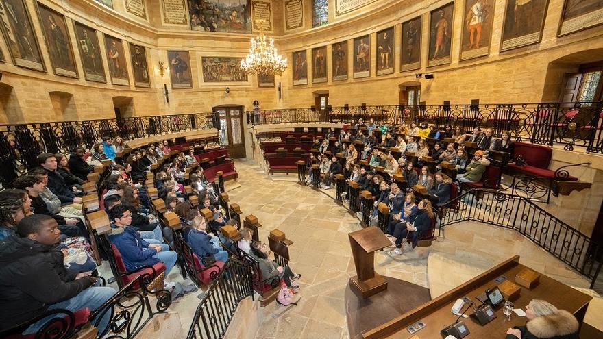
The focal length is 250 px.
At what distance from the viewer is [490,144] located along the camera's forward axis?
6539mm

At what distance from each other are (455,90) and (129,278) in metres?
12.6

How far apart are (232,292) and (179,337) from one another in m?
0.91

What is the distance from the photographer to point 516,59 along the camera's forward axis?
8.39 meters

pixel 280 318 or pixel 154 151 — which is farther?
pixel 154 151

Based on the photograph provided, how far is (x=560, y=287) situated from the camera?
126 inches

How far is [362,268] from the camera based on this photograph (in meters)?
4.02

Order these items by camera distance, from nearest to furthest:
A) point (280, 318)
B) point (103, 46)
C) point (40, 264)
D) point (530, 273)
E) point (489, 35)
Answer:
point (40, 264)
point (530, 273)
point (280, 318)
point (489, 35)
point (103, 46)

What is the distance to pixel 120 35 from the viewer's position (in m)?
12.7

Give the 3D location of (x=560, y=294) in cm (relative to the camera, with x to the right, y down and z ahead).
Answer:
(327, 157, 312)

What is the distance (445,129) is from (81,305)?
33.0 feet

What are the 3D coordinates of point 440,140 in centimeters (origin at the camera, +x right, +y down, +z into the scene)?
(475, -101, 846)

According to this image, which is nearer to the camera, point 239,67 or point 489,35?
point 489,35

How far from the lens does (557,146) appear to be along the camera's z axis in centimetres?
561

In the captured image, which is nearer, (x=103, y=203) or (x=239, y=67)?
(x=103, y=203)

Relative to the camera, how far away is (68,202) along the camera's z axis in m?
4.48

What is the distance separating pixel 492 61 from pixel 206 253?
11.4 m

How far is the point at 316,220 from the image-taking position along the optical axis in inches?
295

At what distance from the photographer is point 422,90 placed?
1213 centimetres

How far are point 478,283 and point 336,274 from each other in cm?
248

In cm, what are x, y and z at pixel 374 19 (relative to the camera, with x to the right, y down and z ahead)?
(407, -838, 1379)

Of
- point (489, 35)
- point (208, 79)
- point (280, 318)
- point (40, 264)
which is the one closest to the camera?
point (40, 264)

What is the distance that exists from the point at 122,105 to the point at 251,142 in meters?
7.32
